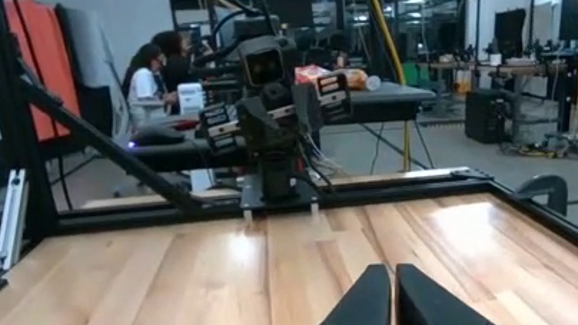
Q: How distant is the spot at column 392, row 238 from the spot at column 524, row 166 (m)?
A: 3.52 m
Q: What's the distance to the spot at column 375, row 302 from the camera position (m)?
A: 0.08 m
Q: Could you estimate how far the spot at column 160, row 102 is from the camera (m)?
A: 3.37 m
Q: Between the spot at column 550, row 136 and the spot at column 160, row 102, what's the distance (m)?
A: 3.34 m
Q: I want to know how far the spot at column 524, row 166 is from the camera. Report lengths in m.
A: 3.64 m
Q: Camera distance of the spot at column 392, row 238 (m)?
A: 0.63 m
Q: How far away from the viewer does the spot at column 550, row 136 sit (m)?
A: 4.02 m
Q: Between the spot at column 459, row 49 and the spot at column 291, row 229, which is nearer the lens?
A: The spot at column 291, row 229
